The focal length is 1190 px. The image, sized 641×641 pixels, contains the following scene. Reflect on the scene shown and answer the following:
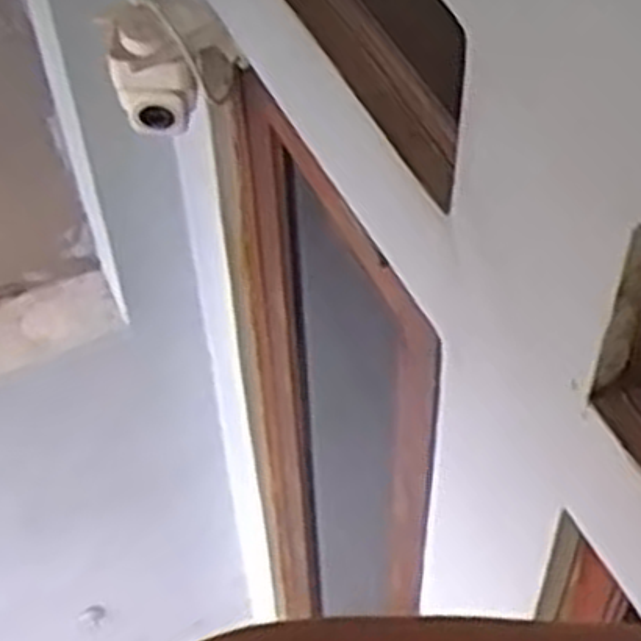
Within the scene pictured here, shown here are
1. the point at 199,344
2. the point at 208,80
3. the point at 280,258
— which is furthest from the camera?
the point at 199,344

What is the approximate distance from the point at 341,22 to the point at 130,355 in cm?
86.4

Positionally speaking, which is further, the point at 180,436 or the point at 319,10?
the point at 180,436

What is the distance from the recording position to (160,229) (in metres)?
1.555

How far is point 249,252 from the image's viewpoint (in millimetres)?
1376

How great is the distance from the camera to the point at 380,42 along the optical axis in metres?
0.826

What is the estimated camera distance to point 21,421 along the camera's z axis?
5.354 feet

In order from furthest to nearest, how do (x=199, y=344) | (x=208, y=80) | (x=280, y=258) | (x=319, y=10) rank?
(x=199, y=344) > (x=280, y=258) > (x=208, y=80) > (x=319, y=10)

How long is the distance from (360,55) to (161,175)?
0.700m

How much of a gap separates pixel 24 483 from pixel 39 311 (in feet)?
0.781

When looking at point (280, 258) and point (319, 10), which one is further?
point (280, 258)

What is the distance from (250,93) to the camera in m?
1.147

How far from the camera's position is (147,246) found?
1.581 m

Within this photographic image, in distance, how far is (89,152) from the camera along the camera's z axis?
1511mm

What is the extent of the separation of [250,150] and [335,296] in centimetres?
20.3

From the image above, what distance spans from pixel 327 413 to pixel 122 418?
0.335m

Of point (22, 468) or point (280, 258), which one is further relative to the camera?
point (22, 468)

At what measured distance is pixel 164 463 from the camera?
1657 mm

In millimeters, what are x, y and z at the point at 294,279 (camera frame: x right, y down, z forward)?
(-28, -47, 1353)

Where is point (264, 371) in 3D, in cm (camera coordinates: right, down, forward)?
(-6.9, 6.4, 151.5)

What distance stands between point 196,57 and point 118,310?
24.84 inches

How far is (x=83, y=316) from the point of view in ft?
5.333

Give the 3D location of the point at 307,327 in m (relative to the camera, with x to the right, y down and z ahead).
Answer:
(-0.014, 0.008, 1.386)
